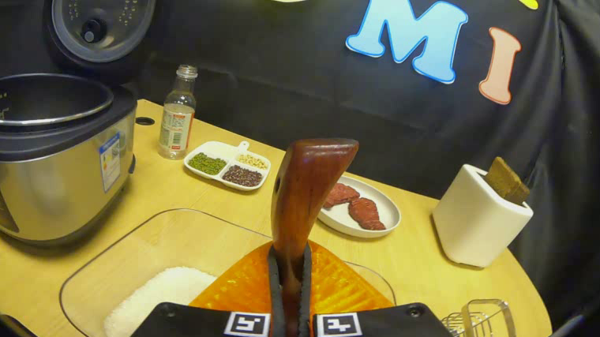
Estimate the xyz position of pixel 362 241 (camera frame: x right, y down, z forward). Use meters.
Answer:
(0.106, 0.144, 0.412)

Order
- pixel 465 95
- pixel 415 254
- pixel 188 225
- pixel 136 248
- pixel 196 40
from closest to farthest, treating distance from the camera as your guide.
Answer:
pixel 136 248 → pixel 188 225 → pixel 415 254 → pixel 196 40 → pixel 465 95

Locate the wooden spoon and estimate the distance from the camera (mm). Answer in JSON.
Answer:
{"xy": [305, 196], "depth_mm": 103}

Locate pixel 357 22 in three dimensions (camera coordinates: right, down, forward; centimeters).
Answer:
(17.8, -48.8, 63.7)

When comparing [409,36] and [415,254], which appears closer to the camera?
[415,254]

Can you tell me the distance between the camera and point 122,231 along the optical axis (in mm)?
266

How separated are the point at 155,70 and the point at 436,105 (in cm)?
93.1

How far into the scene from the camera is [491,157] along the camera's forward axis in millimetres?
828

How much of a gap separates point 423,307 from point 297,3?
797 millimetres

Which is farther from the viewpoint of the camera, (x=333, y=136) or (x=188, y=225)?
(x=333, y=136)

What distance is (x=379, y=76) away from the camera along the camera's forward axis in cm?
70.8

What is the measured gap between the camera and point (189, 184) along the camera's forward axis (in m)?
0.423

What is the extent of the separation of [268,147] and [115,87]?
451 mm

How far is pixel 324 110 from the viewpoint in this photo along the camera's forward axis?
75.7 centimetres

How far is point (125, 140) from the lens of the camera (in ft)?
0.877

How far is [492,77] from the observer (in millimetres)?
682

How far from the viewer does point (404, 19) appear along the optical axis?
0.627 meters

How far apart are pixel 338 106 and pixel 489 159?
683 millimetres
